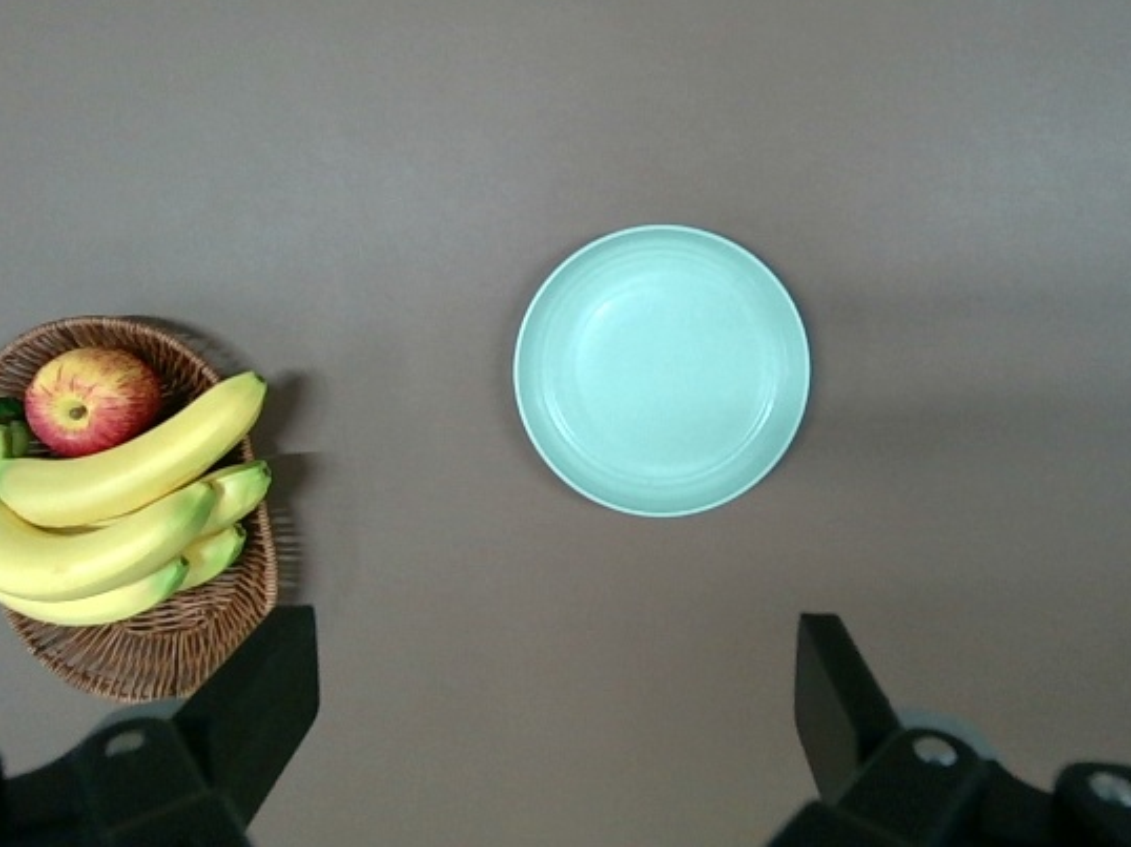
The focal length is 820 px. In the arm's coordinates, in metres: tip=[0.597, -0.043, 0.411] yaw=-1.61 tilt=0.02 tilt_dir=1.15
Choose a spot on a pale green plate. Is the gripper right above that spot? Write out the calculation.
Pale green plate: at (661, 352)
Spot straight below the gripper: (607, 394)
Gap right in the image: about 0.037 m
Gap up in the image: about 0.028 m
Image right, in the arm's axes = (cos(yaw), sin(yaw)) = (cos(-1.61), sin(-1.61)) = (-0.039, -0.999)
Image up, in the arm's axes = (-sin(yaw), cos(yaw)) = (0.999, -0.039)
Move = gap right * image right + gap up * image up = 0.037 * (-0.039, -0.999) + 0.028 * (0.999, -0.039) = (0.027, -0.038) m
New position = tip + move = (0.597, -0.043) + (0.027, -0.038) = (0.624, -0.081) m
Distance to move = sqrt(0.027^2 + (-0.038)^2) = 0.047 m
Lined up (within 0.02 m)? 0.047 >= 0.02, so no
